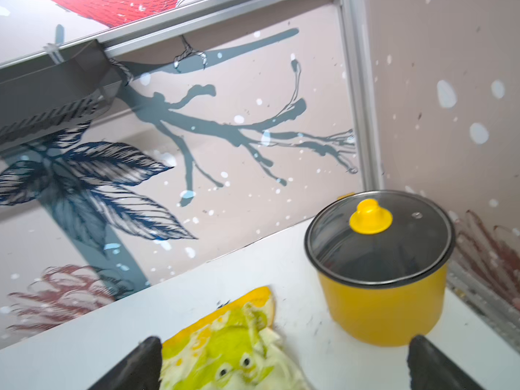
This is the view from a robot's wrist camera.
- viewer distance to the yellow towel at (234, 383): 32.1 cm
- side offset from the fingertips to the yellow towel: left 6.8 cm
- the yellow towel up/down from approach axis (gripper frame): down 24.7 cm
